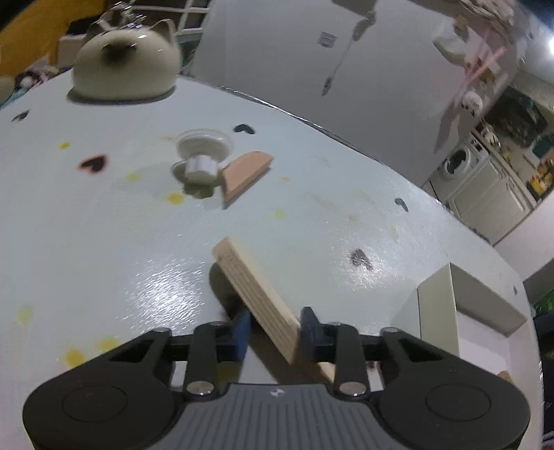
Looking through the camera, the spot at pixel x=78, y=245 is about 6.2 in away.
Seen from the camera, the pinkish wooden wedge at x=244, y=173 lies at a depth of 9.6 in.
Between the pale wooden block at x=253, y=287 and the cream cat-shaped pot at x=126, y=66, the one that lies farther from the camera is the cream cat-shaped pot.
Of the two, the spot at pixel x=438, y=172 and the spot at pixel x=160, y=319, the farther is the spot at pixel x=438, y=172.
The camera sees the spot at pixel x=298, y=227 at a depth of 9.9 in.
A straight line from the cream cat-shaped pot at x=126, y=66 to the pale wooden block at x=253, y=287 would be 13.1 in long.
